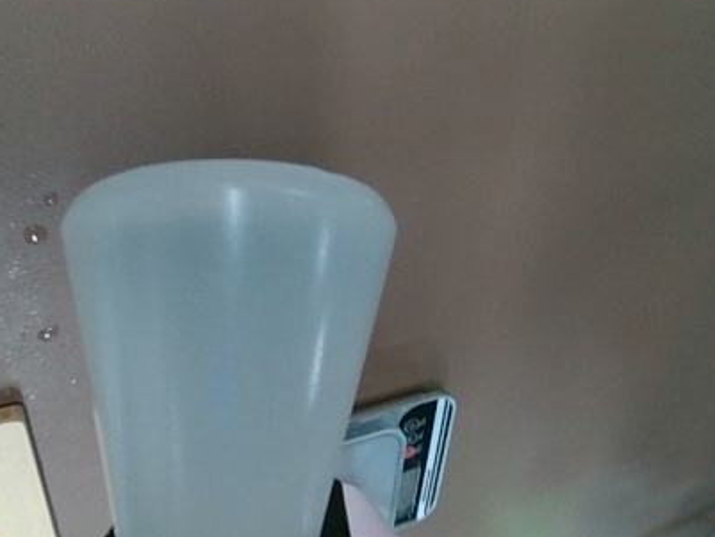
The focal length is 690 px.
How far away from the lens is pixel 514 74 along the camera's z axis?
422 mm

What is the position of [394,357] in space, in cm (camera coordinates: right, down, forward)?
(2.6, 6.5, 50.9)

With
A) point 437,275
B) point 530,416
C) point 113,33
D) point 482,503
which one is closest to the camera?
point 113,33

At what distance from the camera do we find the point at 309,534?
0.426ft

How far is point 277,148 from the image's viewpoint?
1.229 ft

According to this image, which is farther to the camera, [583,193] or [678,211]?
[678,211]

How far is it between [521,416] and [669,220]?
0.669 ft

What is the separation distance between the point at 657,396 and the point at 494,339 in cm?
25.9

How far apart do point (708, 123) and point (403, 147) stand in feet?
0.841

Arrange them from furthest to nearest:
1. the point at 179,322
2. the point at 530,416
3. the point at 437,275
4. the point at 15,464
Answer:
the point at 530,416
the point at 437,275
the point at 15,464
the point at 179,322

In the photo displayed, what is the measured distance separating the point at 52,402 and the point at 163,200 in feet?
1.064

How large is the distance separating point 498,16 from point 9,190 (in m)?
0.279

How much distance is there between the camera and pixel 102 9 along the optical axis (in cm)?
29.7

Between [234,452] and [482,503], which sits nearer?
[234,452]

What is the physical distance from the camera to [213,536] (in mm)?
121

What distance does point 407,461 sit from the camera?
1.786ft

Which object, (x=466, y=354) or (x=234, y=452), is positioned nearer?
(x=234, y=452)

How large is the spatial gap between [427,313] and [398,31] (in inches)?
8.05

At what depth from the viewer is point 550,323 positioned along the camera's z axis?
1.871ft

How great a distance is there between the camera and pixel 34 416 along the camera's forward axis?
39.5cm

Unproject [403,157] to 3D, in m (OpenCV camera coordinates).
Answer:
(0.027, -0.066, 0.417)

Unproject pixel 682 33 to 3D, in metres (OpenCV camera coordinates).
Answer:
(0.208, -0.152, 0.466)

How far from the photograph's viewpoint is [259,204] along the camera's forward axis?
122 millimetres
